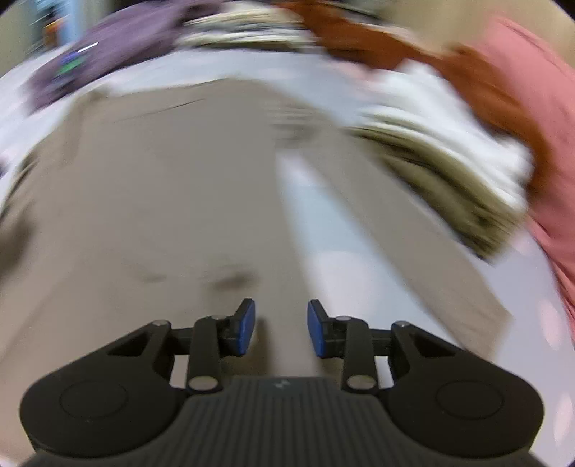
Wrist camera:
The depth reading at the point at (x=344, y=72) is 572 mm.
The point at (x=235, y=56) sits 523 mm from the camera.
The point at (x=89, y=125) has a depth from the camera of 290 mm.
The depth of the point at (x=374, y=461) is 32 mm.
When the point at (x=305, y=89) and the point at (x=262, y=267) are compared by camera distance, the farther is the point at (x=305, y=89).
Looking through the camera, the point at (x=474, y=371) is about 51 mm away.
